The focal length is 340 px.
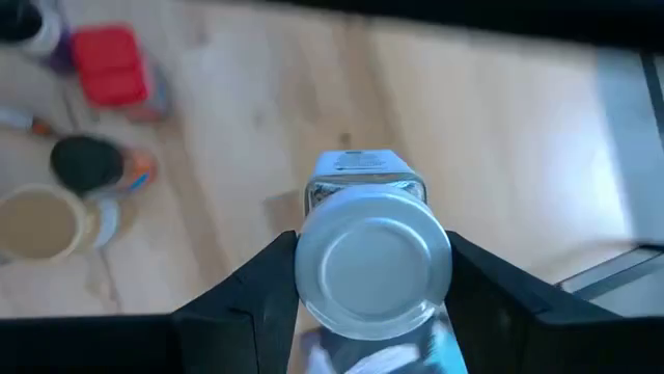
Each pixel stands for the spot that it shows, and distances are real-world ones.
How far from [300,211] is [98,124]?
0.235 m

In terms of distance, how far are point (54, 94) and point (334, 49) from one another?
306 mm

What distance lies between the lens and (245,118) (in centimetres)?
38.4

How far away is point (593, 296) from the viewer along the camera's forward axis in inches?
18.43

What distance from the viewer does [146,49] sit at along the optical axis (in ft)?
1.194

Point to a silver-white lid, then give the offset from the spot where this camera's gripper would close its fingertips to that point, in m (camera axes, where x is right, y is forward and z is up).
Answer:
[375,259], offset (0.000, -0.019, 0.000)

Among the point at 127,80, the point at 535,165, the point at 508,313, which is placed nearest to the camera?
the point at 508,313

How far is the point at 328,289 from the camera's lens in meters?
0.091

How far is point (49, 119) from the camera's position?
345 mm

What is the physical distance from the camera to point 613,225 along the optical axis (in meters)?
0.483

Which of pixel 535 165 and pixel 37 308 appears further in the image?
pixel 535 165

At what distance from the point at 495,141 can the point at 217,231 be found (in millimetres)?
370

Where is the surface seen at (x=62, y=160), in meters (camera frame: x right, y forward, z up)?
(-0.209, 0.253, 0.021)

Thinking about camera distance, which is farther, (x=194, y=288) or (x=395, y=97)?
(x=395, y=97)

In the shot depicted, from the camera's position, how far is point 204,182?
1.229ft

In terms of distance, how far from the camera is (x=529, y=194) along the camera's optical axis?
0.457 meters

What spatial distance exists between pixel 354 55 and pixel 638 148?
0.448 meters

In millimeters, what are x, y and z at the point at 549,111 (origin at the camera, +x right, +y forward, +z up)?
(296, 465, 107)
